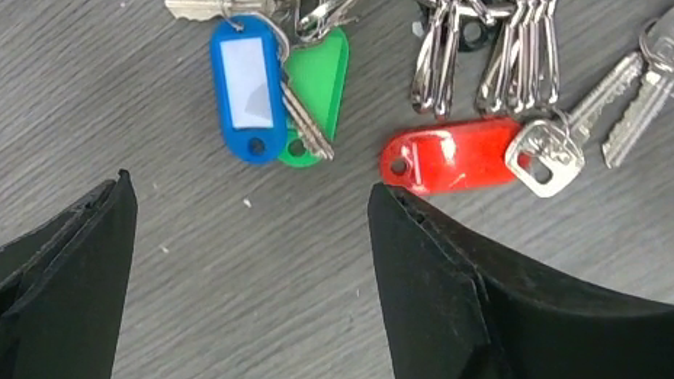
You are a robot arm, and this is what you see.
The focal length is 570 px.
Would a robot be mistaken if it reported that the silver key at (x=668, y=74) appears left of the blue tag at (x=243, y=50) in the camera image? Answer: Yes.
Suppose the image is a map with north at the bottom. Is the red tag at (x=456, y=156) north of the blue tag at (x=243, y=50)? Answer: Yes.
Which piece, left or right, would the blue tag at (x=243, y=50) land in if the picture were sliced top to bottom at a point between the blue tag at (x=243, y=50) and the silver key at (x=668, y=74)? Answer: Left.
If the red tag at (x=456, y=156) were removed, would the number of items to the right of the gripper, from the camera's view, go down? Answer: Yes.
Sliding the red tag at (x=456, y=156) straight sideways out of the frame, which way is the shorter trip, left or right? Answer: Right.
